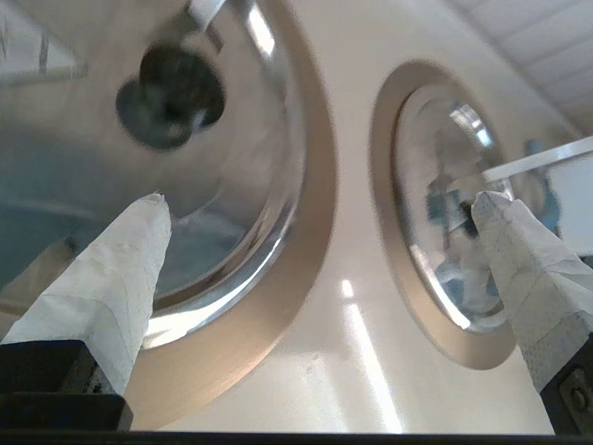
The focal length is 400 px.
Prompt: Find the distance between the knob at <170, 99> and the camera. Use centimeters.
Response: Around 21.4 centimeters.

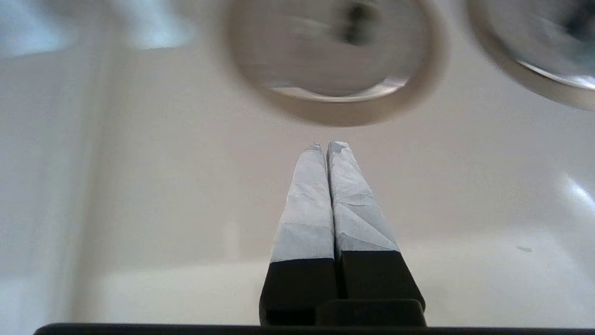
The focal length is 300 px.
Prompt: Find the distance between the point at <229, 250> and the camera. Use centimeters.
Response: Around 30.6 centimeters.

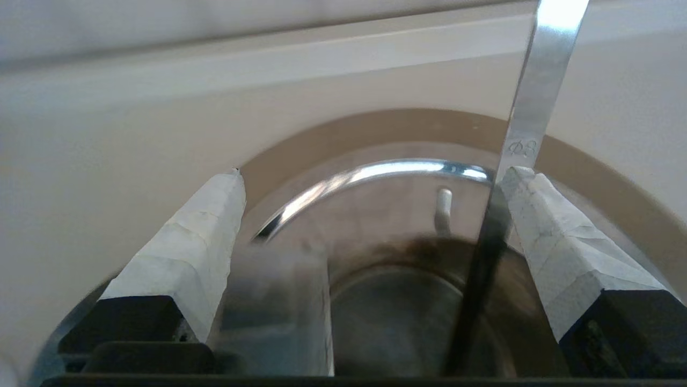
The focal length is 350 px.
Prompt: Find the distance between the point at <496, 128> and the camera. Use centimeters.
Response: Around 22.7 centimeters.

